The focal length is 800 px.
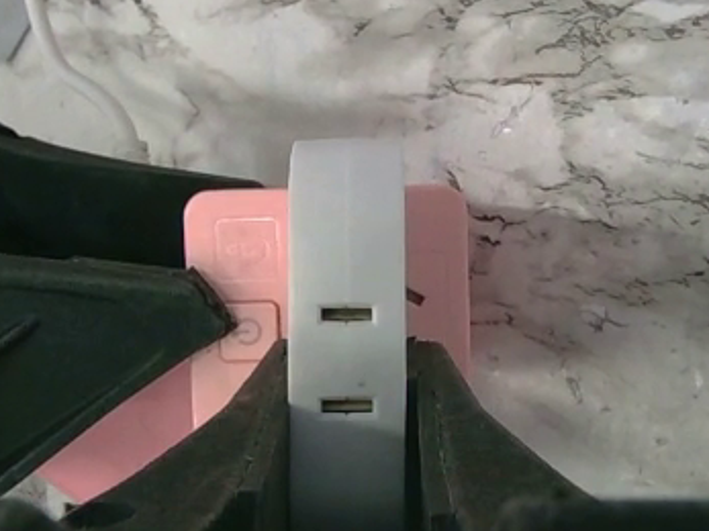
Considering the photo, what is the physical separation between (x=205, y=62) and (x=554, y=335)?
17.4 cm

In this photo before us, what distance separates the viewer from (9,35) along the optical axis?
1.261 ft

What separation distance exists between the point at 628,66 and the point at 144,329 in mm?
141

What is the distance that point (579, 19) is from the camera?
21.7 centimetres

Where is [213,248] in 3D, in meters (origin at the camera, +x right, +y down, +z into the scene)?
(-0.029, -0.004, 0.167)

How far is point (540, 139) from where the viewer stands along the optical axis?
22.6cm

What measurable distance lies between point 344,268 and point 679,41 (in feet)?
0.45

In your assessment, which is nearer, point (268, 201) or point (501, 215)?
point (268, 201)

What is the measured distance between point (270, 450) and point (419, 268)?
0.07 meters

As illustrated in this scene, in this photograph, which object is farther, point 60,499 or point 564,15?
point 60,499

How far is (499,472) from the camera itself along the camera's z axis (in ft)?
0.28

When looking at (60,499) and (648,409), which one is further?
(60,499)

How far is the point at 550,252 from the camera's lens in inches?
8.89

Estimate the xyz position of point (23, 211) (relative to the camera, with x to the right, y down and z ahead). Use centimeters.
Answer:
(-9.2, -1.5, 22.9)

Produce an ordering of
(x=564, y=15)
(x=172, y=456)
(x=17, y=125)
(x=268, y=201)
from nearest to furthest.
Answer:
1. (x=172, y=456)
2. (x=268, y=201)
3. (x=564, y=15)
4. (x=17, y=125)

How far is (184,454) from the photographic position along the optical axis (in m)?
0.10

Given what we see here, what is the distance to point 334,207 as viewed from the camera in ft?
0.36

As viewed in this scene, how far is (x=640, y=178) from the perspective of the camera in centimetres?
20.9

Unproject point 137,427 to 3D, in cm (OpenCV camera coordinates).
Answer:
(-4.7, 3.6, 17.9)

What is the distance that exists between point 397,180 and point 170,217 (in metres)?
0.13

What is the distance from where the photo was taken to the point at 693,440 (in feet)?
0.66

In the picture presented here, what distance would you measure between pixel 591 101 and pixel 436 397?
13.3cm

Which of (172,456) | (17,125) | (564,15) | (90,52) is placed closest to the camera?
(172,456)
